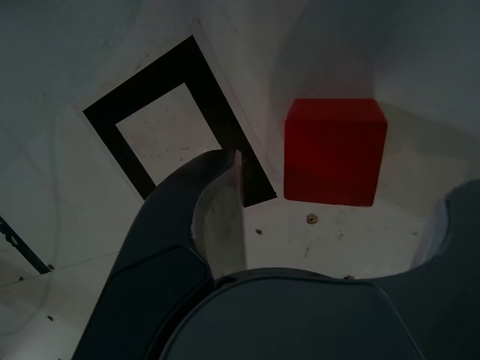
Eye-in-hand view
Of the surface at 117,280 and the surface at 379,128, the surface at 117,280 is higher.
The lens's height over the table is 6 inches.
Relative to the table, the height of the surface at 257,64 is 0 inches.
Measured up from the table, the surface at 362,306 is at 5 inches.
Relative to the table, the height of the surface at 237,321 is 5 inches.
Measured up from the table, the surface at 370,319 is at 5 inches.
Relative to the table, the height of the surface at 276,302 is 5 inches.
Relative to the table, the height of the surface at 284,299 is 5 inches.
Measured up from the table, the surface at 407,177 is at 0 inches.
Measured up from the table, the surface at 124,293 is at 5 inches.
